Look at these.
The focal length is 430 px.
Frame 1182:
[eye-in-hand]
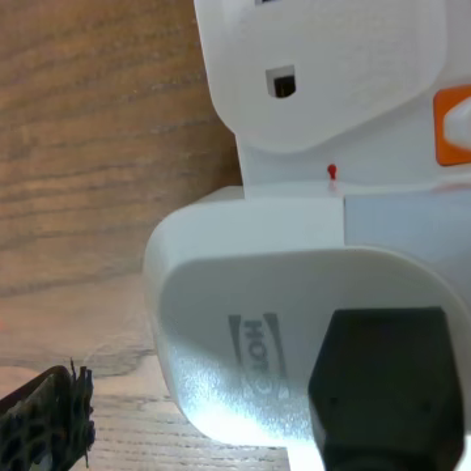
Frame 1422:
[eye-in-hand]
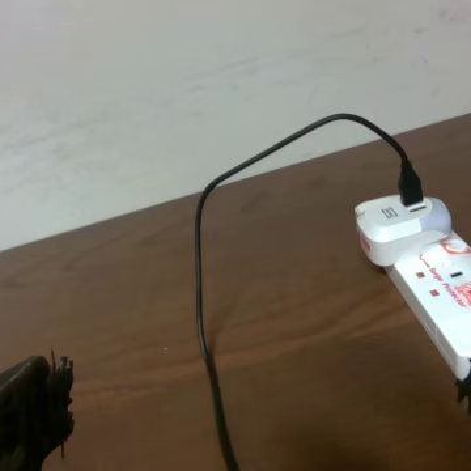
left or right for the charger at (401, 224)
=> right
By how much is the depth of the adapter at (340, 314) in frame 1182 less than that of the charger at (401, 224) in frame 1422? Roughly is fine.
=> 269mm
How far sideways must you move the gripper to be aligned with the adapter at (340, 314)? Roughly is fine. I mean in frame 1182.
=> 13mm to the right
